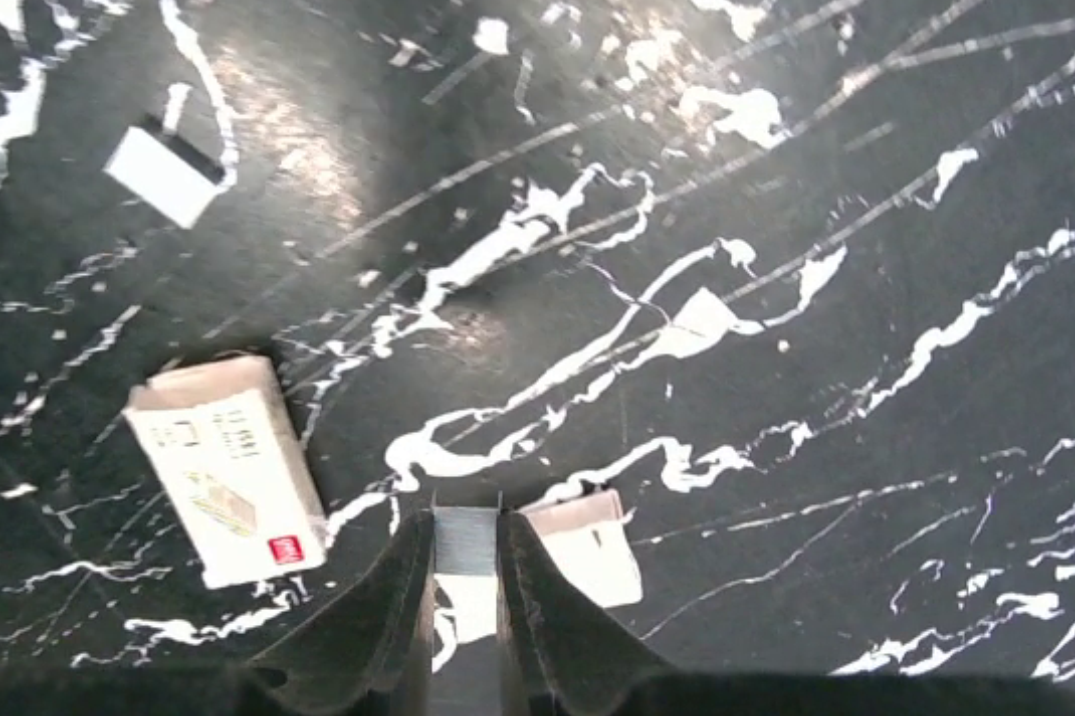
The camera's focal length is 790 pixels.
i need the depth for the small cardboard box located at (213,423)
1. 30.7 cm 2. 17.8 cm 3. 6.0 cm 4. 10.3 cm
2
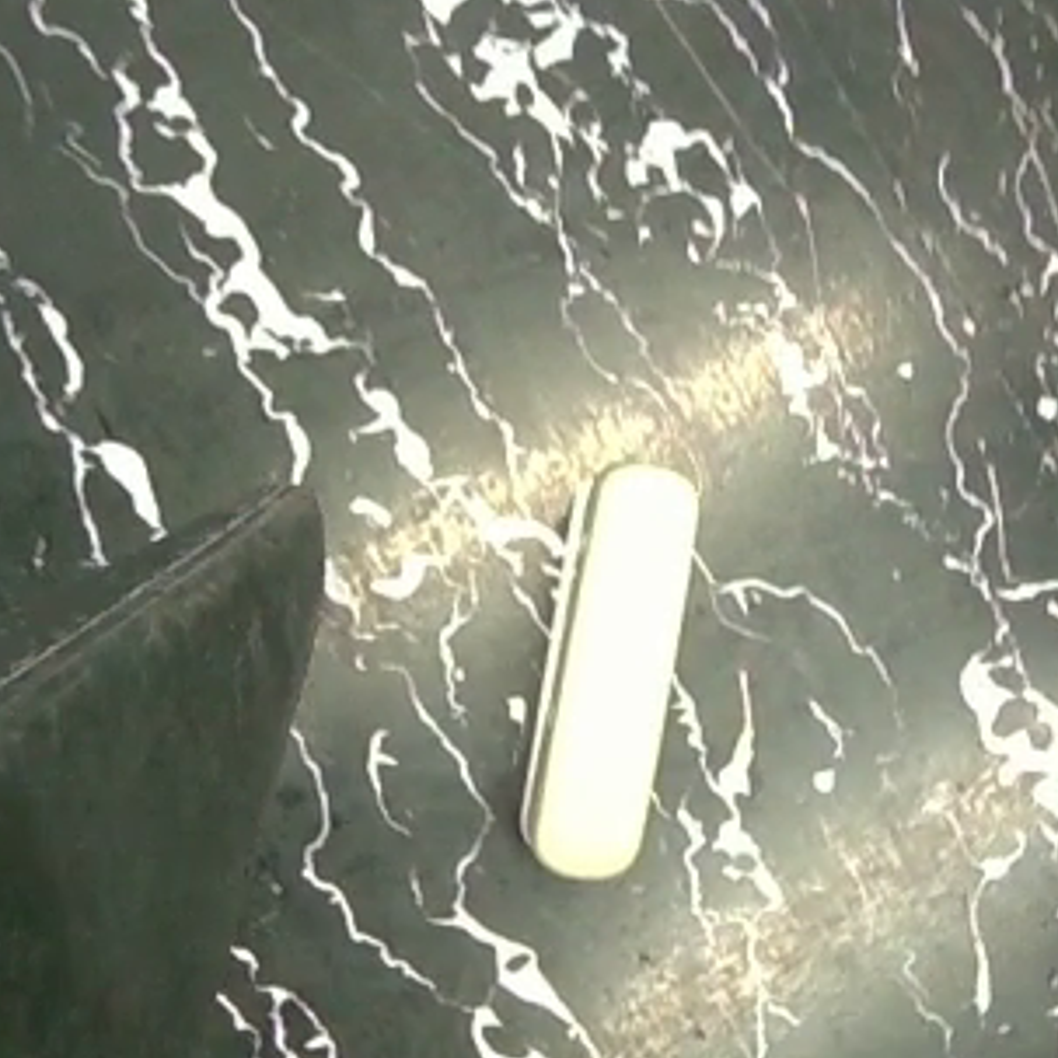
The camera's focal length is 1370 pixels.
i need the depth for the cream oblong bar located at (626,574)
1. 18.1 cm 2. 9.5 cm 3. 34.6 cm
3
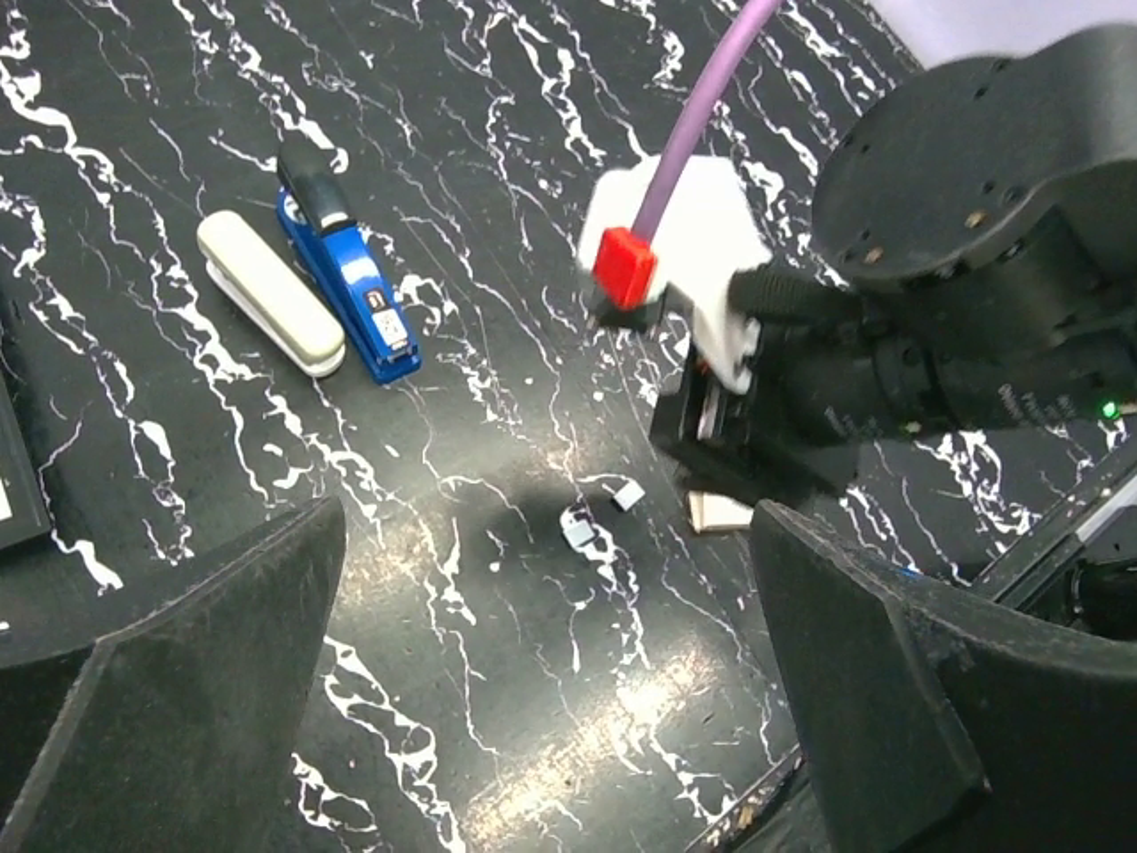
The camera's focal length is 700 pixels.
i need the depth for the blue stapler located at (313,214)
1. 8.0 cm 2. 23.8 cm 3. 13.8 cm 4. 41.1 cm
4
